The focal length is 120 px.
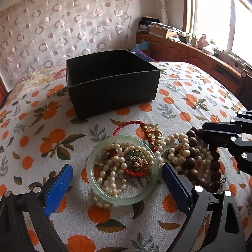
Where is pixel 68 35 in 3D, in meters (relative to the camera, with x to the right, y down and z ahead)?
(-0.844, -1.411, 1.270)

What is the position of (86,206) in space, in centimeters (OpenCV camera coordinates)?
(-3.7, 7.7, 9.1)

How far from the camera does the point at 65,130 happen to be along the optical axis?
0.15 m

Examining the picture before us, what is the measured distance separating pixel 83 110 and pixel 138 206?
0.13 meters

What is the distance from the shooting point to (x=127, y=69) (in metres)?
0.24

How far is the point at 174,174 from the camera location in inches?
3.45

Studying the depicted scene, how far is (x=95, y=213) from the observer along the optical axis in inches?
3.41

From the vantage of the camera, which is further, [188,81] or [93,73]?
[188,81]

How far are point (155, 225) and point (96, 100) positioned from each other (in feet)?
0.52

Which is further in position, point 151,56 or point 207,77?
point 151,56

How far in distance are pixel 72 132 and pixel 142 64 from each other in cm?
15.5

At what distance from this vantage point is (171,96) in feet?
0.68

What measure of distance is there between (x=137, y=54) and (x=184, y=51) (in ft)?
1.95

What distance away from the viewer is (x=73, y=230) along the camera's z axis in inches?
2.83

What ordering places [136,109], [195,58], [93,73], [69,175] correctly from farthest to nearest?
1. [195,58]
2. [93,73]
3. [136,109]
4. [69,175]

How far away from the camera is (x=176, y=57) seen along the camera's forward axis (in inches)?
50.34

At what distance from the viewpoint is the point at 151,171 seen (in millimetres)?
114
